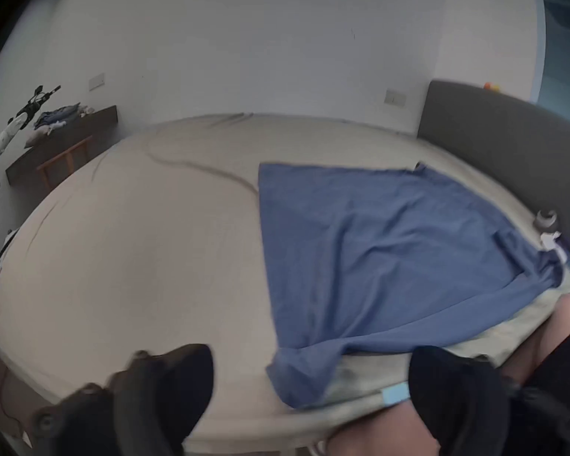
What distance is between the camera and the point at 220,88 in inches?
44.59

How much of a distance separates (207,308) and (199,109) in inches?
55.37

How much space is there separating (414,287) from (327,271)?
0.354 ft

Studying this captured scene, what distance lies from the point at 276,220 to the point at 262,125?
29.66 inches

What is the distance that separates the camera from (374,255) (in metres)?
0.259

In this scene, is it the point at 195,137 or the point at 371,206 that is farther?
the point at 195,137

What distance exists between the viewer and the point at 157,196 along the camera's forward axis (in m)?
0.383

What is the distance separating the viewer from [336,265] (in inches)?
9.61

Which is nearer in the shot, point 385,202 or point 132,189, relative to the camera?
point 385,202

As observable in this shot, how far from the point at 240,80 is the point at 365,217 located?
1279mm

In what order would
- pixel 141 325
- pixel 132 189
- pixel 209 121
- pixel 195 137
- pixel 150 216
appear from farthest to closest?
pixel 209 121, pixel 195 137, pixel 132 189, pixel 150 216, pixel 141 325

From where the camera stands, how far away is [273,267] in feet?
0.812

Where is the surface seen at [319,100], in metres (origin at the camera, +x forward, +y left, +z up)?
(1.225, -0.199, 0.845)

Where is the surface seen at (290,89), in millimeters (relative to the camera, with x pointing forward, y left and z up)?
(1177, -11, 884)

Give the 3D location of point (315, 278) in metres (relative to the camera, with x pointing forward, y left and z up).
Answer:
(0.231, -0.034, -0.057)

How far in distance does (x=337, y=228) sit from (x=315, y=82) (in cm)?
127.3

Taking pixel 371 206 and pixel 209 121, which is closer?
pixel 371 206

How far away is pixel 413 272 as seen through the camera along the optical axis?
0.767 ft

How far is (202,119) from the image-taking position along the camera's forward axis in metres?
1.105

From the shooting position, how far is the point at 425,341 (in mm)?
142

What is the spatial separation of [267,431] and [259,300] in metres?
0.127

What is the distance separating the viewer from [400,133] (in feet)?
4.012

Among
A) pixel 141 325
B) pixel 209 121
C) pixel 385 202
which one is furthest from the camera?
pixel 209 121
